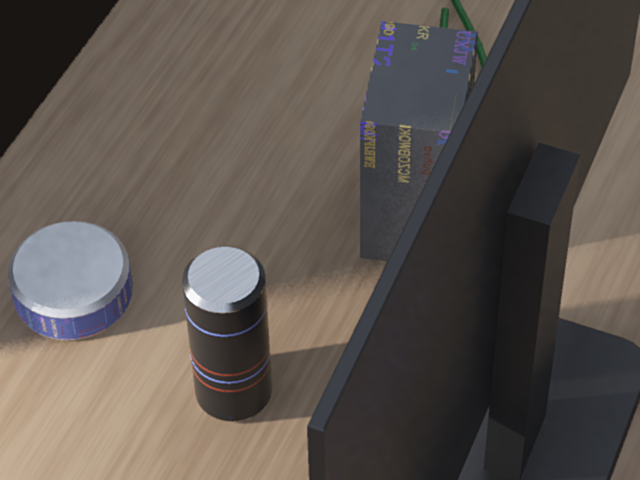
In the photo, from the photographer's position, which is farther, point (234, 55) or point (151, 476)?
point (234, 55)

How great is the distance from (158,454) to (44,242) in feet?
0.59

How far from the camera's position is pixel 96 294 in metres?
1.38

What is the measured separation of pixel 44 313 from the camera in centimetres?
137.4

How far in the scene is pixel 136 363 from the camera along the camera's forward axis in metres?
1.39

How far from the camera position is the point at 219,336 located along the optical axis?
1.27 metres

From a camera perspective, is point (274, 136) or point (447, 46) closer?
point (447, 46)

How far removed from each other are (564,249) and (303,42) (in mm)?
451

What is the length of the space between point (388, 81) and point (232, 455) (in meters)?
0.27

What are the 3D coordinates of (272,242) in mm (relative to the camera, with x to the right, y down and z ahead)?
(-35, 2, 1449)

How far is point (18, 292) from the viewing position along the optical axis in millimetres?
1383

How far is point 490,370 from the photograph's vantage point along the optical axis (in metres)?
1.23

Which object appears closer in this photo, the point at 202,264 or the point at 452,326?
the point at 452,326

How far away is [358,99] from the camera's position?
1.53 metres

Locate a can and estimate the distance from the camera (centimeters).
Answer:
(70, 280), 138.7 centimeters

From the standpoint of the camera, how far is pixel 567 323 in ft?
4.55

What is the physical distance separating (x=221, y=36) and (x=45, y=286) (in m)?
0.30

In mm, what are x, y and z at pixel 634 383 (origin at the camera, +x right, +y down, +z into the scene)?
(214, 98, 1356)
